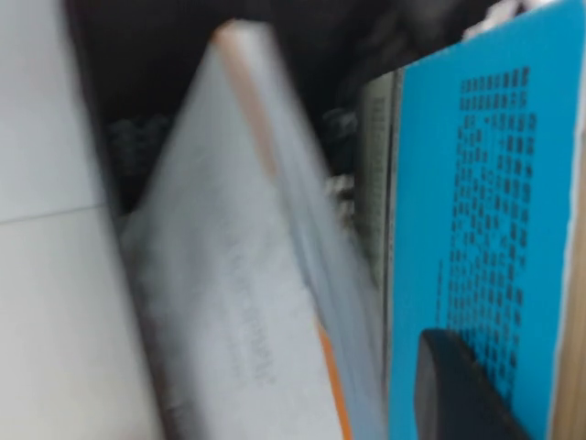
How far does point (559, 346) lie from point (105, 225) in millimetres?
479

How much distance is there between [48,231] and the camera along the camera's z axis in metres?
0.490

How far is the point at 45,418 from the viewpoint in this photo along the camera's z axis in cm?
42.9

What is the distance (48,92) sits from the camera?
21.07 inches

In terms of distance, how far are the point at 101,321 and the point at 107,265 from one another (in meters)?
0.051

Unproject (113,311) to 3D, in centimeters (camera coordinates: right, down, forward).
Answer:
(-15.0, 7.2, 47.7)

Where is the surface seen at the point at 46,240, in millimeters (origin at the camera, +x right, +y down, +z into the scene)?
(-212, 12, 486)

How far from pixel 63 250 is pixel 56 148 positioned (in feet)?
0.321

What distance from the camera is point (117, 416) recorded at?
44.4cm

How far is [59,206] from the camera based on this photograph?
0.491 meters

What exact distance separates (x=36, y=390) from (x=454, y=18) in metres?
0.409

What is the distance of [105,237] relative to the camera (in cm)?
50.2

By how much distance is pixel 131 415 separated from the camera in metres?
0.447

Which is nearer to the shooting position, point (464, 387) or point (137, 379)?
point (464, 387)

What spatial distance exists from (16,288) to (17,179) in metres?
0.098

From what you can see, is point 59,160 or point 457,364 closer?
point 457,364

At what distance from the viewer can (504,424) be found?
75 millimetres

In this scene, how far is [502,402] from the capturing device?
8.6cm

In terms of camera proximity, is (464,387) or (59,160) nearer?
(464,387)

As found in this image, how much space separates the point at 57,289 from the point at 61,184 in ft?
0.312

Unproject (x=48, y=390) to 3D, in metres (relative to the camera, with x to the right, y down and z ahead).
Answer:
(-0.190, 0.129, 0.438)
